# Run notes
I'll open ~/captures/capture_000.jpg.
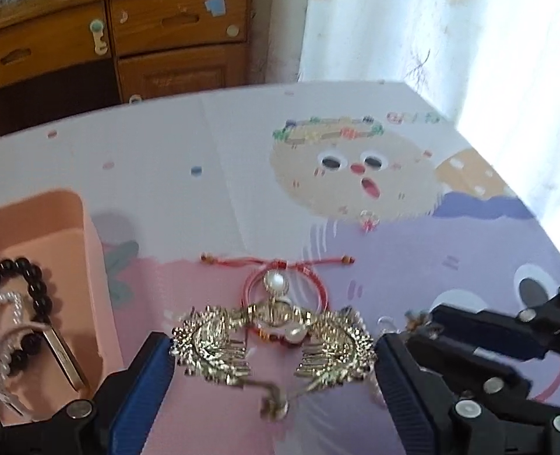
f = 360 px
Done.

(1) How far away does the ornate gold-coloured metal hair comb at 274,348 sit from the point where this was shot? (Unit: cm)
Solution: 22.0
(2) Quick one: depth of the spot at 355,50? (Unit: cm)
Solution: 55.4
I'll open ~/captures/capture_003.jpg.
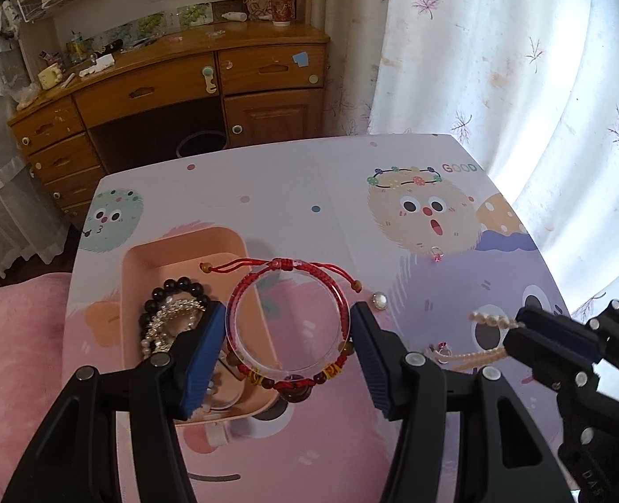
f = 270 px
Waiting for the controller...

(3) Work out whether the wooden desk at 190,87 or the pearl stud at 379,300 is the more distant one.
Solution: wooden desk
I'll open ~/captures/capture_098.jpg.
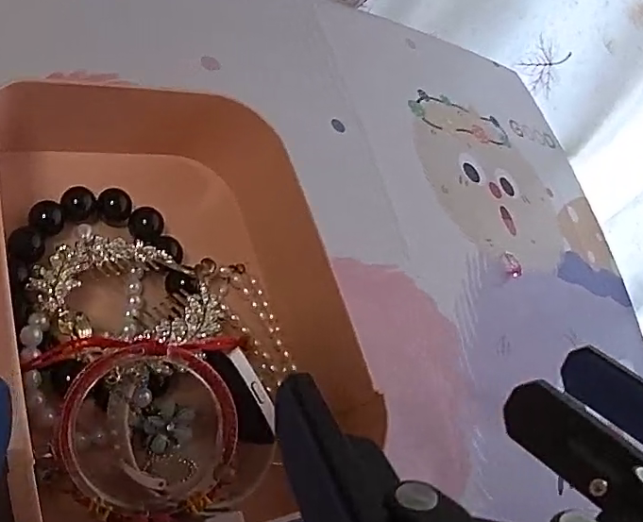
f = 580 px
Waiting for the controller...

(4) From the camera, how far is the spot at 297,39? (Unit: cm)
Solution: 39.5
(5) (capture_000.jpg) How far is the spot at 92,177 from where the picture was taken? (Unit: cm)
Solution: 30.8
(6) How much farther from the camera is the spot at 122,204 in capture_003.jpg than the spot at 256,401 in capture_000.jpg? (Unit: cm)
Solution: 12.5
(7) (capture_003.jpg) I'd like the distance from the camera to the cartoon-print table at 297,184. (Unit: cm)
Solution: 35.7
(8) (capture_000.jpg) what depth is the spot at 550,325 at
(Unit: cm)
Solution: 11.8
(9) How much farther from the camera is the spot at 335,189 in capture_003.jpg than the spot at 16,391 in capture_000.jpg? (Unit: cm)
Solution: 18.4
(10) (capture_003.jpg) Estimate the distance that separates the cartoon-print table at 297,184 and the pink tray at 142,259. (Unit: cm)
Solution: 21.8
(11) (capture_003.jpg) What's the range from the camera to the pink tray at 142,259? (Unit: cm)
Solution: 24.9
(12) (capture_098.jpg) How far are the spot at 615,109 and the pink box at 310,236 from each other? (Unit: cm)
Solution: 45.3
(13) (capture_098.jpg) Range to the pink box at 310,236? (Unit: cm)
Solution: 24.3
